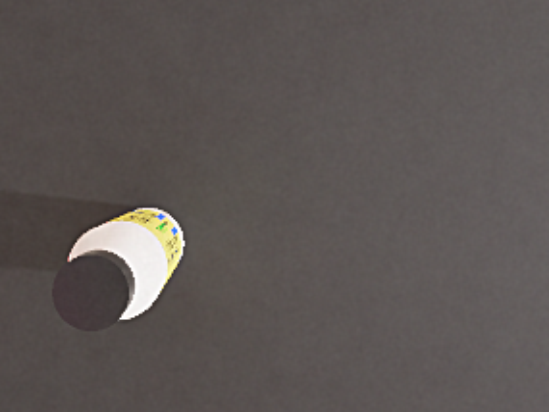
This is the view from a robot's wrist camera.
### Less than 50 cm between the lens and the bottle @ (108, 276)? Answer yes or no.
Yes.

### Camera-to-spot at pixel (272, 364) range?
35.1 cm.

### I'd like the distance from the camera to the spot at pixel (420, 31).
34.2 cm.

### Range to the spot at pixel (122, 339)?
34.3 cm.

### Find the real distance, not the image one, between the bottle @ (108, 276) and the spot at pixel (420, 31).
24.6 cm.

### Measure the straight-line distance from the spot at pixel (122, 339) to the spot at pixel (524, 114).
28.9 cm.

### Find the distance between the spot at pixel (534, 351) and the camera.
36.2 cm.

